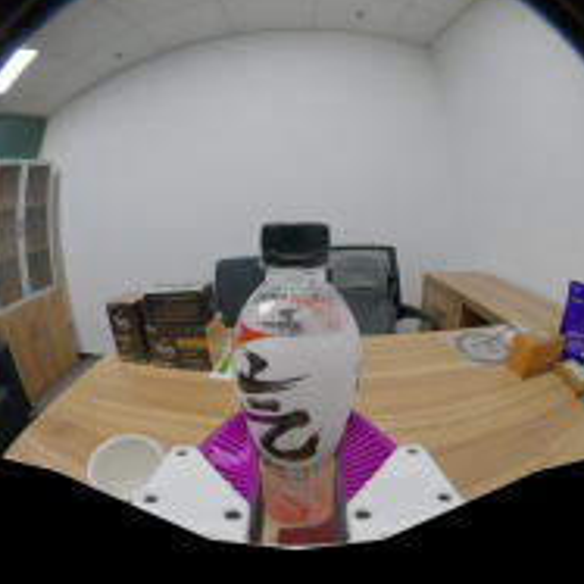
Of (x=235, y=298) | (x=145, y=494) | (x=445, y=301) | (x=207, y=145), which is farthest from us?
(x=207, y=145)

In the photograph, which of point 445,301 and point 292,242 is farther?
point 445,301

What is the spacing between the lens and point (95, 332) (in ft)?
6.18

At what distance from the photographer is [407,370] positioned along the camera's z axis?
0.48 m

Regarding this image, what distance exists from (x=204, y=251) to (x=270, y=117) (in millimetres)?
982

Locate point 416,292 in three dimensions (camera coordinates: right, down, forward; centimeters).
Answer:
(85.8, -0.6, 174.4)

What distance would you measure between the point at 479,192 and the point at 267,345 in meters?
1.79

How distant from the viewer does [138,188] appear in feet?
5.26

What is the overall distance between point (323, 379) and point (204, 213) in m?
1.75

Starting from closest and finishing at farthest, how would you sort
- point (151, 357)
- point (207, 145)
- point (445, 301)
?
point (151, 357), point (445, 301), point (207, 145)

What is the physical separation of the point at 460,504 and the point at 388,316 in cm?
119.8

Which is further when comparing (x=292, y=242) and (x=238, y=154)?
(x=238, y=154)

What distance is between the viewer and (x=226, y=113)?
1477 millimetres

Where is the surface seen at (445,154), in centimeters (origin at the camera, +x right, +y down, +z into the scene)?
(105.5, -97.0, 149.9)

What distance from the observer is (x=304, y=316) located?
9.2 centimetres

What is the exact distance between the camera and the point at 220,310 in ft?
4.72

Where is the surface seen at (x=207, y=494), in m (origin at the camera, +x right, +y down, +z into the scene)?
(-0.028, 0.065, 0.066)

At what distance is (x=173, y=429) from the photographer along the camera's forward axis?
1.143 ft

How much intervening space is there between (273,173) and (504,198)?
4.531ft

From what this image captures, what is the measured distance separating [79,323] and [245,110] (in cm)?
218.6

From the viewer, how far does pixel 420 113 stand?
143.1 cm

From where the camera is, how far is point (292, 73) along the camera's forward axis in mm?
1390

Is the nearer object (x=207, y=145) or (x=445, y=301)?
(x=445, y=301)
